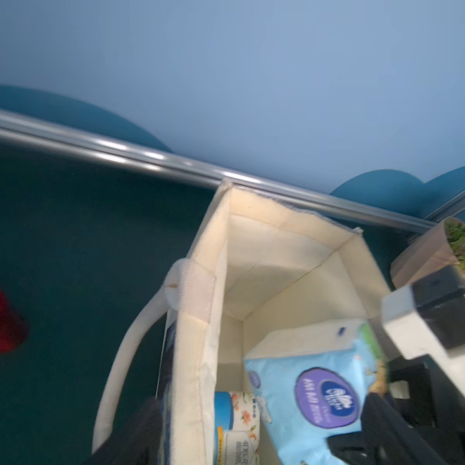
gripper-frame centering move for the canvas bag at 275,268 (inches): right: 0.6; down: 3.1
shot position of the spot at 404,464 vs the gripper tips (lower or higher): lower
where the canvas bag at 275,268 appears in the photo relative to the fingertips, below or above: above
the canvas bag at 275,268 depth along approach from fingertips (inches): 8.5
